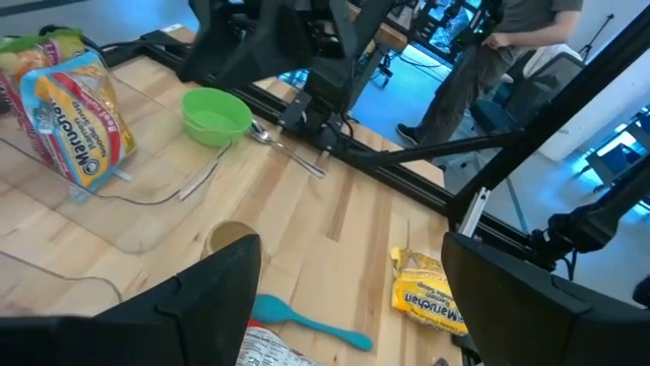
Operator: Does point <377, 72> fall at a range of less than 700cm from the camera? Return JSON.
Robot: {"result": true}
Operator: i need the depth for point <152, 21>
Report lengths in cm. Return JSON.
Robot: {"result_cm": 242.7}
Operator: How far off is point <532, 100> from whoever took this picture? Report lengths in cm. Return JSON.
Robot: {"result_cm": 277.2}
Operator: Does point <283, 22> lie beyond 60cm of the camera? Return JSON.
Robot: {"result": false}
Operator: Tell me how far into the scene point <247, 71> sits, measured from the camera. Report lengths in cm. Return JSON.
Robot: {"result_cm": 25.4}
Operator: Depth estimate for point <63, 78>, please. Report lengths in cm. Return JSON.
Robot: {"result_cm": 36.5}
